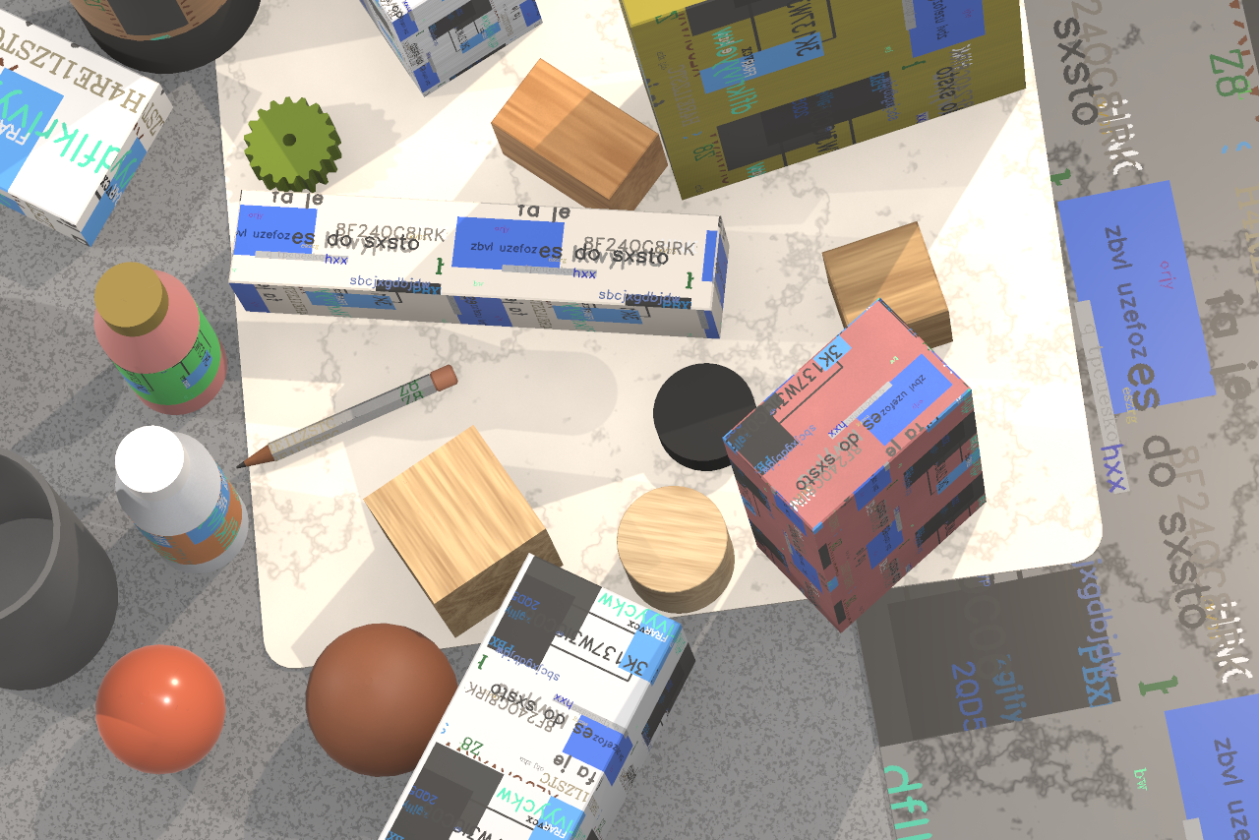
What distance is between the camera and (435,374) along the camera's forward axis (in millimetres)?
1925

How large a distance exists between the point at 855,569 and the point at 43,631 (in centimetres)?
35.2

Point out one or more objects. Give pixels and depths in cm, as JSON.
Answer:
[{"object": "box", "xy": [859, 464], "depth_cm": 173.0}, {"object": "gear", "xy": [292, 146], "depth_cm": 195.9}]

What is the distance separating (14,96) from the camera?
196.9 cm

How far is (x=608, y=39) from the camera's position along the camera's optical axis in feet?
6.480

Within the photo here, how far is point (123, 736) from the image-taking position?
1.851 meters

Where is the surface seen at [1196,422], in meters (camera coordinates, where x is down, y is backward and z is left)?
(0.002, -2.630, -0.348)

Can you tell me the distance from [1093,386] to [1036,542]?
2.550ft

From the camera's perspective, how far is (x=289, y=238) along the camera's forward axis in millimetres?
1920

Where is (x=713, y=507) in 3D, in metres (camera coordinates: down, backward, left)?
(0.038, -1.863, -0.037)

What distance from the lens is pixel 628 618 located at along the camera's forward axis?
182.2cm

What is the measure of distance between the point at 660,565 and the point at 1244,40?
0.971m

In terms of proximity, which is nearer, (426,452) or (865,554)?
(865,554)

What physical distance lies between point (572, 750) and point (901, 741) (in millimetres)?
808

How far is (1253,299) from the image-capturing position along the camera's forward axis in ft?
8.692

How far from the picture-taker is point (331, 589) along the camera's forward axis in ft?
6.265
